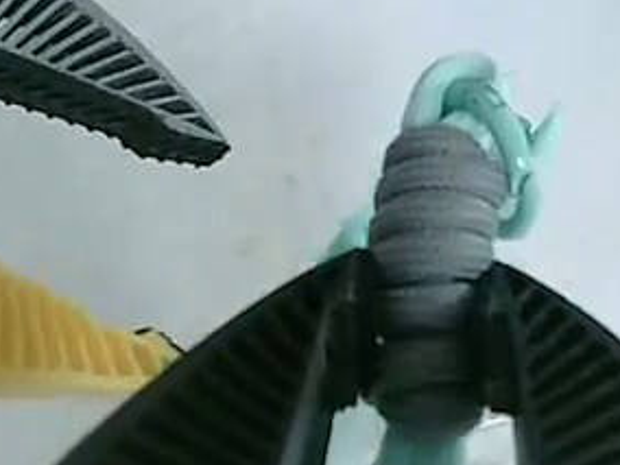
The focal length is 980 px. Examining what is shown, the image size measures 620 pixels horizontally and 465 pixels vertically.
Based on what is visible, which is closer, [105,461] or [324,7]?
[105,461]

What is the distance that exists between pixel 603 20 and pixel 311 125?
196 millimetres

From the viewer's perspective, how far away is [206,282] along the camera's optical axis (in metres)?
0.404

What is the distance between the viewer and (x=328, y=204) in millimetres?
433

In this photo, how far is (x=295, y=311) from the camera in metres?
0.122

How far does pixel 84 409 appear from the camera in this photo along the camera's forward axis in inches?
14.73

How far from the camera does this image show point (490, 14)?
19.93 inches

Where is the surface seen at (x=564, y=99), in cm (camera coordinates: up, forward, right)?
(6.8, 49.7, 13.1)

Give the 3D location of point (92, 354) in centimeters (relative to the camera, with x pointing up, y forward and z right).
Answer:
(-2.1, 18.4, -3.7)

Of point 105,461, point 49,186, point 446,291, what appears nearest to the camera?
point 105,461

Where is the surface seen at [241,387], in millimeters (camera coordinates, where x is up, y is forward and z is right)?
(-16, 109, -7)

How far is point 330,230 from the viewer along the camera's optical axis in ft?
1.405

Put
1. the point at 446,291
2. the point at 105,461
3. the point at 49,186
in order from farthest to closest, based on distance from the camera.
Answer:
the point at 49,186 → the point at 446,291 → the point at 105,461

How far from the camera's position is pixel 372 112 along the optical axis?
46.0 centimetres

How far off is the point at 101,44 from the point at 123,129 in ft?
0.057

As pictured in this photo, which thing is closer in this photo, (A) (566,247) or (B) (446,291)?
(B) (446,291)

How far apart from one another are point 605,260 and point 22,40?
340mm

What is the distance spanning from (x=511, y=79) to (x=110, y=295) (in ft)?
0.740

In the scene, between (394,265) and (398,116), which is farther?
(398,116)

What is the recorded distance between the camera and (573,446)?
0.317 feet

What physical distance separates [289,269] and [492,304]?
0.964ft

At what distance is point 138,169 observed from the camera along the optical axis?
0.416 meters
